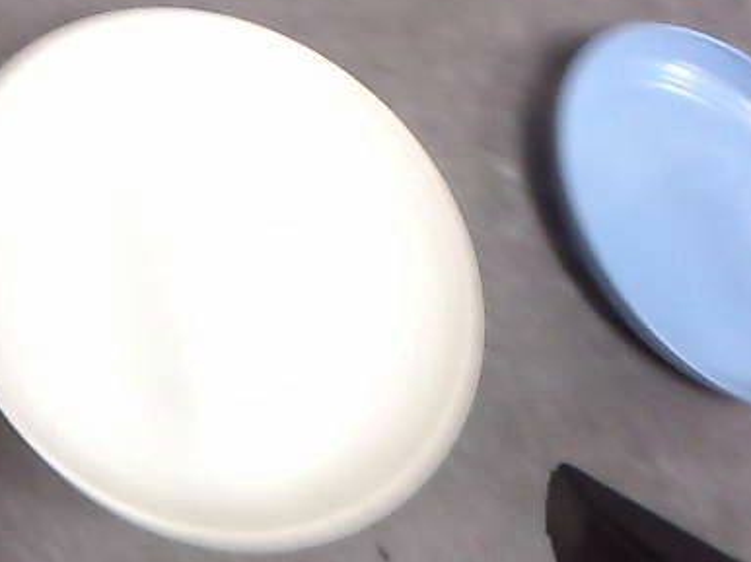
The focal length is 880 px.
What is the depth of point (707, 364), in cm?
40.9
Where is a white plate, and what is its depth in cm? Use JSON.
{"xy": [211, 271], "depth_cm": 34.3}
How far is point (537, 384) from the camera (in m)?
0.381
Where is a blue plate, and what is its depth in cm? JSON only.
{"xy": [715, 212], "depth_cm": 45.3}
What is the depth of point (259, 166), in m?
0.366
